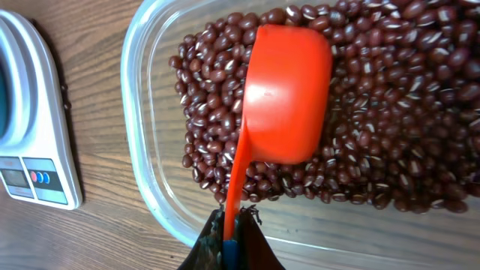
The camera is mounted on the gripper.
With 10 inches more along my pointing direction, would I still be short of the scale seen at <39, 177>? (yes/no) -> no
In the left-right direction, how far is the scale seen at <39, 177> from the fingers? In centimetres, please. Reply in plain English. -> Laterally, the scale seen at <39, 177> lies away from the gripper tips by 22.9 centimetres left.
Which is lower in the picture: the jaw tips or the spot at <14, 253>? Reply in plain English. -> The spot at <14, 253> is lower in the picture.
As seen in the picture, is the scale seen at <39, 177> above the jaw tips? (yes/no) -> Yes.
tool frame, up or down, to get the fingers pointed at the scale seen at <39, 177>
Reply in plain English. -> For pointing at the scale seen at <39, 177>, the required vertical shift in the end effector's frame is down.
